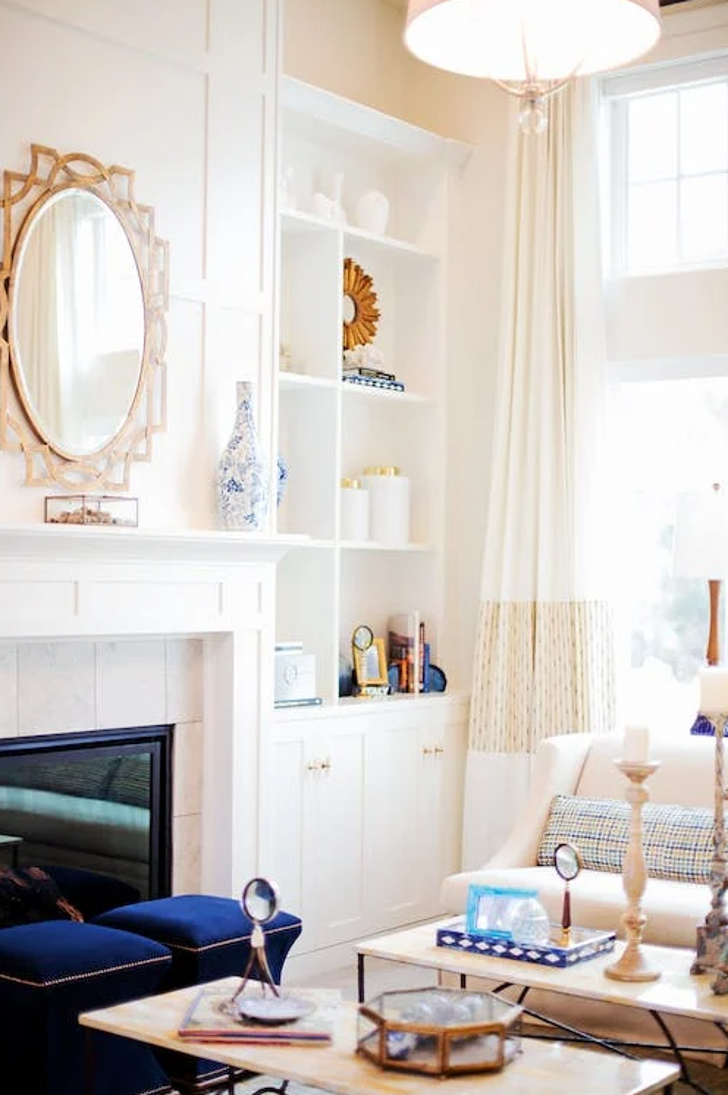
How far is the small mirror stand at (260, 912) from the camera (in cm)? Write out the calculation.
Edge pixels: (251, 879), (288, 1025)
Physical span ~ 29.2 cm
Span in the image = sqrt((288 - 251)**2 + (1025 - 879)**2) = 151 px
Focal length ~ 1530 px
Depth = focal length * physical span / span in the image = 1530 * 29.2 / 151 = 295.9 cm
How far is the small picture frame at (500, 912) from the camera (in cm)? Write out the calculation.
Edge pixels: (467, 897), (537, 897)
Physical span ~ 16.7 cm
Span in the image = 537 - 467 = 70 px
Depth = focal length * physical span / span in the image = 1530 * 16.7 / 70 = 365.0 cm
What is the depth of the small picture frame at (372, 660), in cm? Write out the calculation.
Edge pixels: (376, 637), (376, 687)
Physical span ~ 17.9 cm
Span in the image = 687 - 637 = 50 px
Depth = focal length * physical span / span in the image = 1530 * 17.9 / 50 = 547.7 cm
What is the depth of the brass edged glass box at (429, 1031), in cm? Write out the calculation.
Edge pixels: (357, 1025), (518, 1040)
Physical span ~ 28.6 cm
Span in the image = sqrt((518 - 357)**2 + (1040 - 1025)**2) = 162 px
Depth = focal length * physical span / span in the image = 1530 * 28.6 / 162 = 270.1 cm
